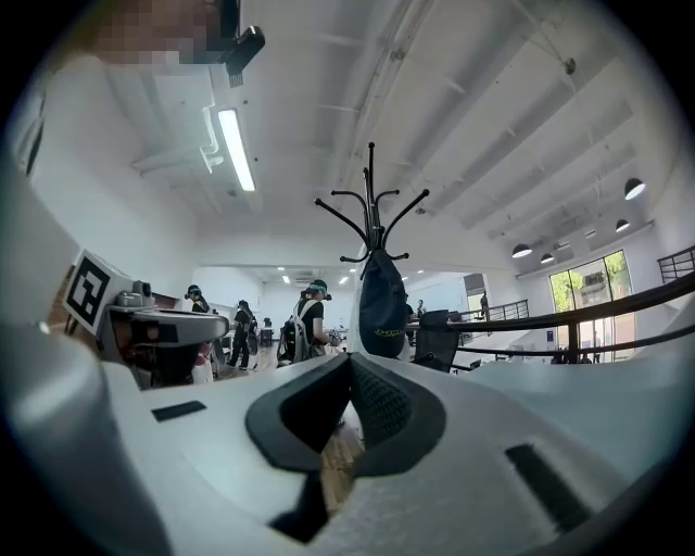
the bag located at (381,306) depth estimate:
39 cm
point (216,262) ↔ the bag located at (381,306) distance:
379 cm
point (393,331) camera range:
37 cm
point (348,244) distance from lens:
355 cm
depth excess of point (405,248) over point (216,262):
85 cm
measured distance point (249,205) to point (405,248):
354 cm
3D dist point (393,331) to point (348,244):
328 cm
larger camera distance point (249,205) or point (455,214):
point (455,214)
